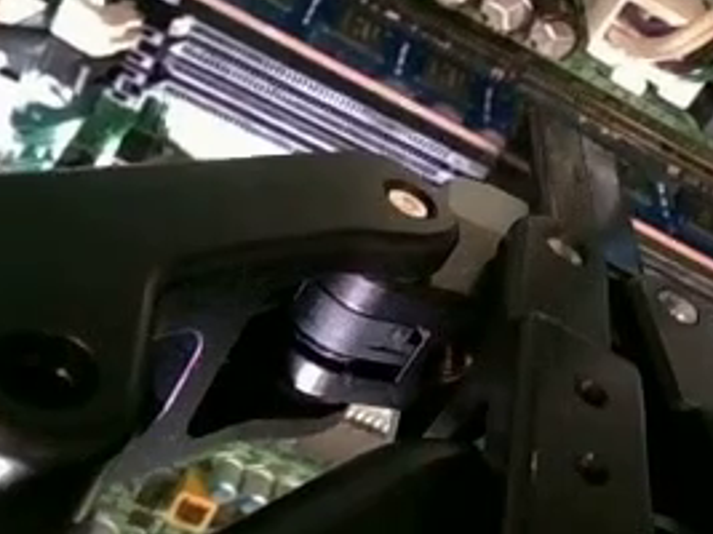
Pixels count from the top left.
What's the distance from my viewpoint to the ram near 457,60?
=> 17.2cm
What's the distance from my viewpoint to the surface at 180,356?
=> 9.7cm
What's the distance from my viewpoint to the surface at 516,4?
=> 16.0cm
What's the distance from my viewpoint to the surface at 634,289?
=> 12.7cm
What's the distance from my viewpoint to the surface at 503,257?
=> 12.1cm
